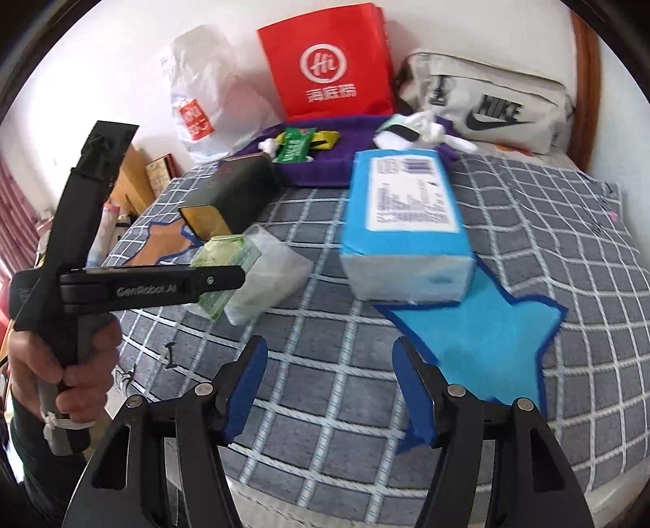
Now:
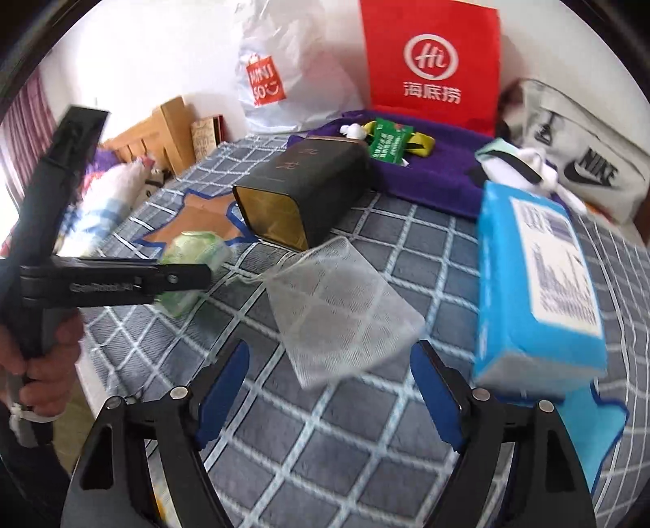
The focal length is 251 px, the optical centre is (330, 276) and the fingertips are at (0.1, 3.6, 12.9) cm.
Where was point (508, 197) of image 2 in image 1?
[370, 158]
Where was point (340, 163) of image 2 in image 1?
[246, 174]
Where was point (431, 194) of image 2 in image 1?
[326, 177]
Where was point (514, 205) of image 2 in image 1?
[372, 162]
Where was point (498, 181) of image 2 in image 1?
[384, 150]
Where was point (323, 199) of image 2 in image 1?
[235, 202]
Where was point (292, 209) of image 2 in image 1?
[217, 215]
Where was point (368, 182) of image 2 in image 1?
[277, 182]
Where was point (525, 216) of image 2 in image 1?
[380, 167]
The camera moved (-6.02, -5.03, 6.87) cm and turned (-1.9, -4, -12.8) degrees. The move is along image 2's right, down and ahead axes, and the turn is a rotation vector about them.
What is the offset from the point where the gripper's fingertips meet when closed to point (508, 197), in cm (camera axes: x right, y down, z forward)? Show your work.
In image 1: (370, 158)
Lens distortion: too large to triangulate
Depth by eye ≈ 15.7 cm
Right of the camera ≈ 14.4 cm
Down from the camera ≈ -6.4 cm
Offset = (right, down, depth) − fingertips = (14.4, -6.4, 15.7) − (0.1, 3.6, 12.9) = (14.3, -10.0, 2.8) cm
Between the fingers? no
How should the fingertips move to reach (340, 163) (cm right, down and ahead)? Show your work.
In image 1: (246, 174)
Lens distortion: too large to triangulate
Depth by eye ≈ 20.7 cm
Right of the camera ≈ 0.9 cm
Down from the camera ≈ -10.1 cm
Offset = (right, down, depth) − fingertips = (0.9, -10.1, 20.7) − (0.1, 3.6, 12.9) = (0.8, -13.7, 7.8) cm
Between the fingers? no
